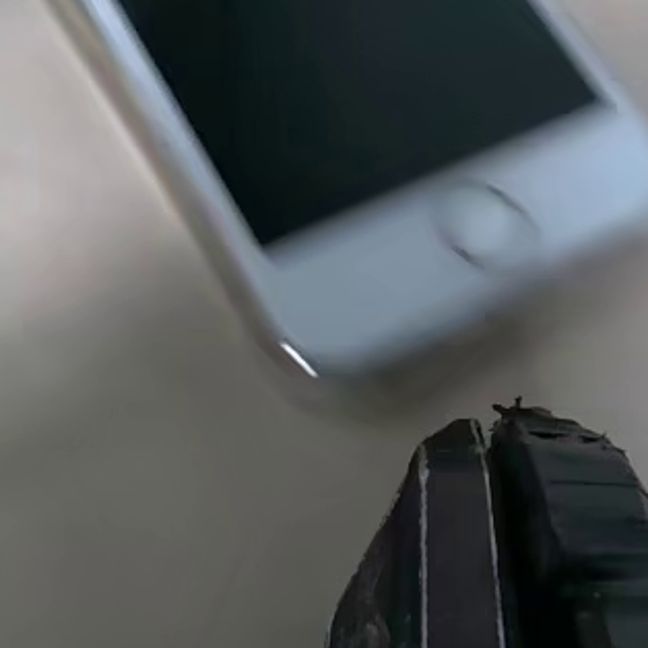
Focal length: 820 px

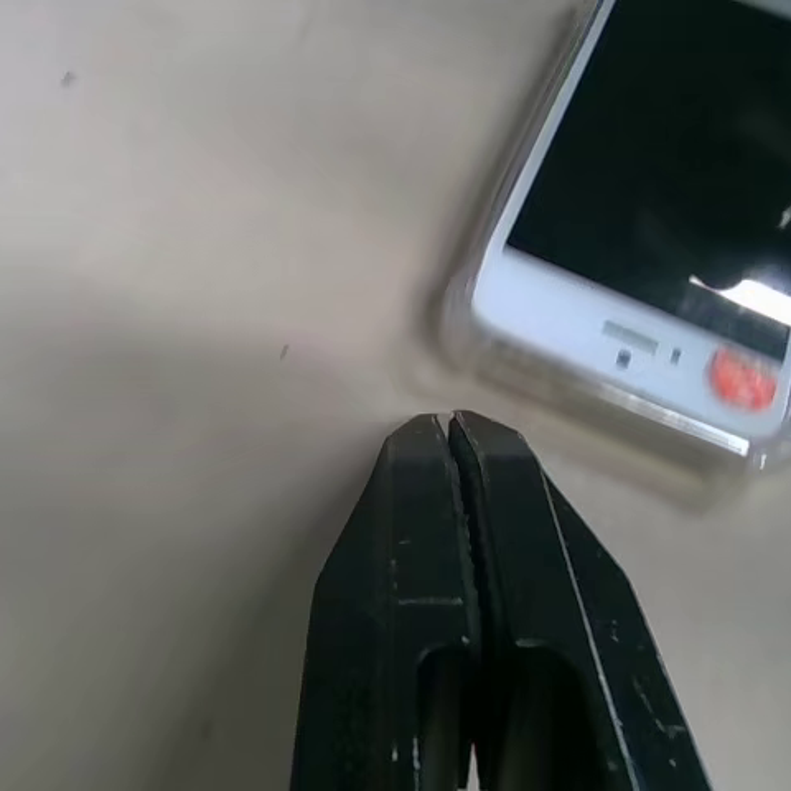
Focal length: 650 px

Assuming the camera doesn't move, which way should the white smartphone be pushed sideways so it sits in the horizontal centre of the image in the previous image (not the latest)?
Left
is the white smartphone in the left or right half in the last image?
Right
